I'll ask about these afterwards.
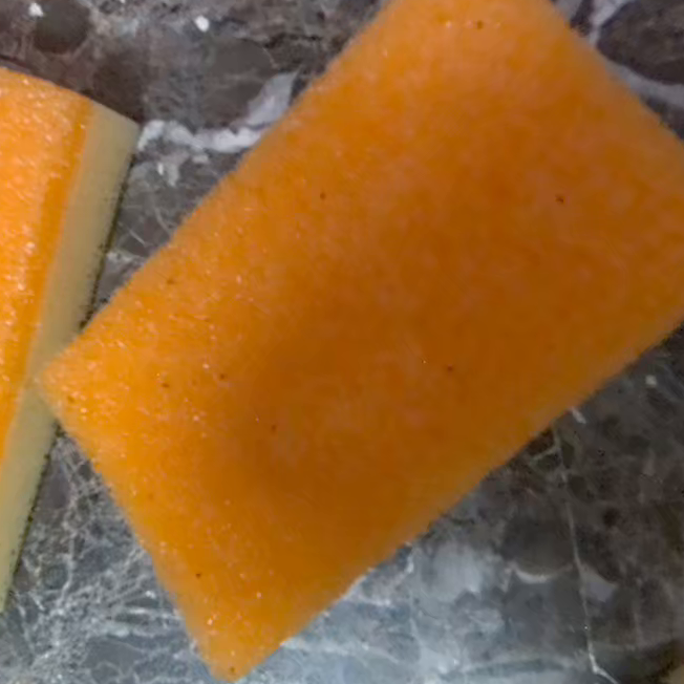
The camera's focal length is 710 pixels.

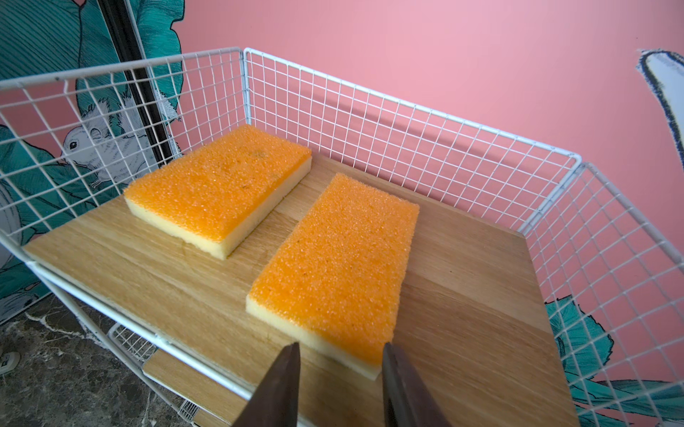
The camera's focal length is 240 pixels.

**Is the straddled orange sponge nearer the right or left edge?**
Left.

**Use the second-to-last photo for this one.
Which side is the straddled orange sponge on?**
Right.

